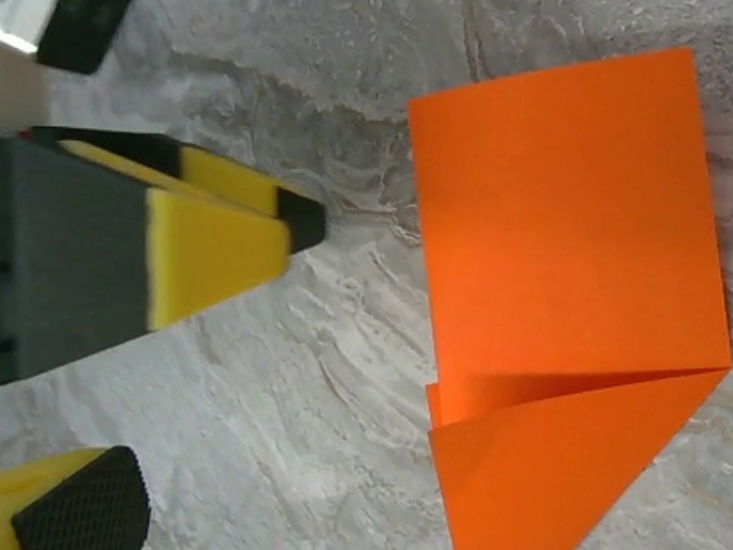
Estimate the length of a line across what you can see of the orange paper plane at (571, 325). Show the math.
Actual size ≈ 14.3 cm
Opposite edges: (540, 72), (596, 522)
Size in pixels = √((596 - 540)² + (522 - 72)²) = 453 px
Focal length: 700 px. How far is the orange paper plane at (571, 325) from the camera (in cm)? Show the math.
Depth = focal length · actual size / size in pixels = 700 · 14.3 / 453 = 22.1 cm
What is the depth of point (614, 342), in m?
0.214
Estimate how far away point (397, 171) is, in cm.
30.8
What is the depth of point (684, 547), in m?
0.204
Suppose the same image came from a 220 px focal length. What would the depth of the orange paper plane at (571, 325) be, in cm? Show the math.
Depth = focal length · actual size / size in pixels = 220 · 14.3 / 453 = 6.9 cm
